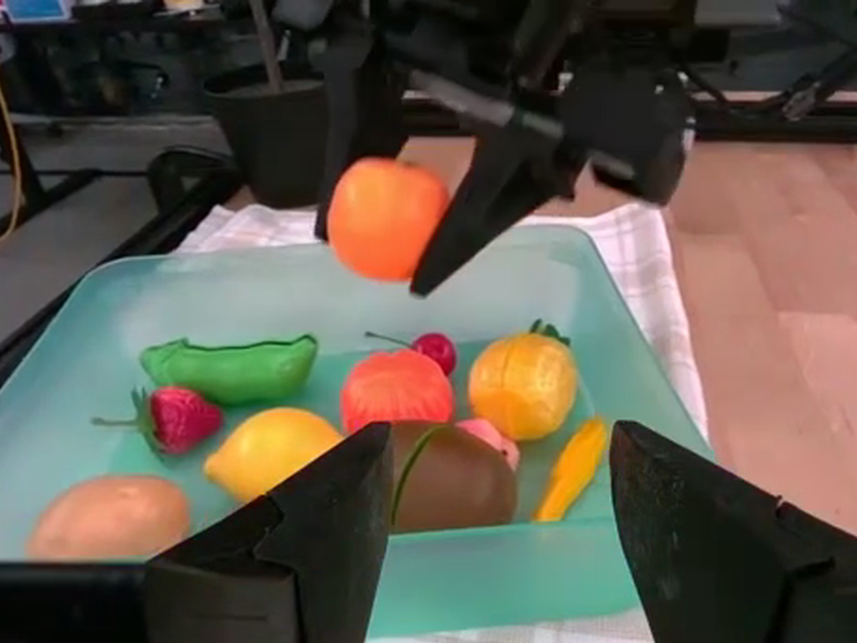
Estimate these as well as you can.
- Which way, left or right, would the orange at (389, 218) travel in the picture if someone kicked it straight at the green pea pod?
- Left.
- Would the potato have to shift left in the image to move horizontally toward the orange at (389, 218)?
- No.
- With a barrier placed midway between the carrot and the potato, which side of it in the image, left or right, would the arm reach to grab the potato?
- Left.
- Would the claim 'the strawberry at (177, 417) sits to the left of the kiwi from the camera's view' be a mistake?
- No.
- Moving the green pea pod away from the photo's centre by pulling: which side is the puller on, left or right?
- Left.
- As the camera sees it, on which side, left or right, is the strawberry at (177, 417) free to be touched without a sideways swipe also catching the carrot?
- Left.
